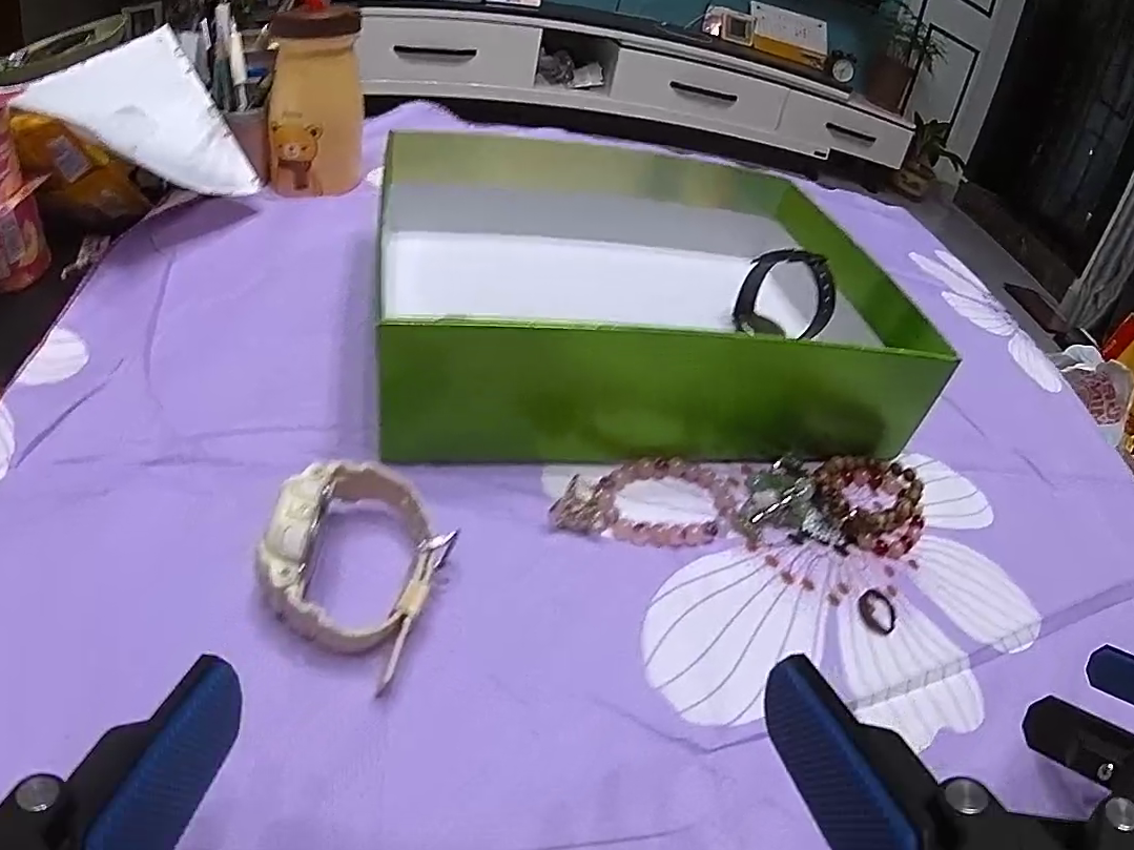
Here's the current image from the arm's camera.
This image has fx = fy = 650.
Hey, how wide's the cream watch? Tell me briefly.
About 5.6 cm.
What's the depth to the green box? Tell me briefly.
23.6 cm, roughly.
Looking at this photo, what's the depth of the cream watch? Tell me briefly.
Somewhere near 19.1 cm.
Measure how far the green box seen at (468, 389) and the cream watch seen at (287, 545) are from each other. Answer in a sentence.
They're about 8.8 cm apart.
